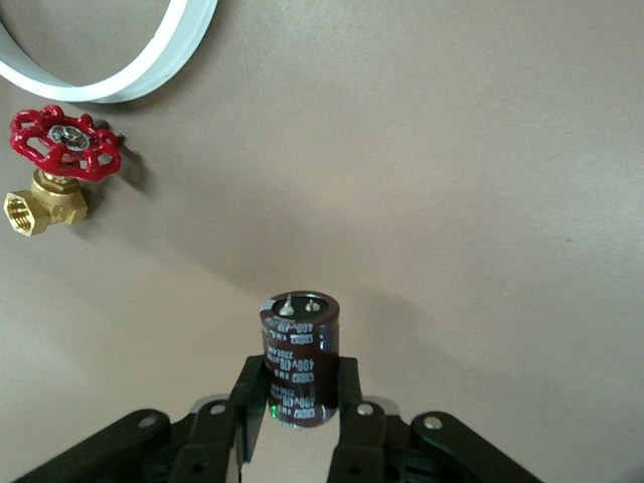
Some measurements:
Looking at this photo, would you say the red-handled brass valve at (x=53, y=166) is nearer to the camera than the dark capacitor at (x=299, y=357)? Reply YES or NO.
NO

I want to know how far the spot at pixel (x=209, y=393) is from the camera. (Unit: cm) Round it. Just the number.
27

Of the spot at pixel (x=193, y=369) and the spot at pixel (x=417, y=234), which sits deeper in the scene?
spot at pixel (x=193, y=369)

More than 20 centimeters between the camera and the spot at pixel (x=75, y=413)? Reply YES or NO.
YES

How far off is the spot at pixel (x=517, y=291) from whoever took this picture in cm? Round it. Just the number.
20

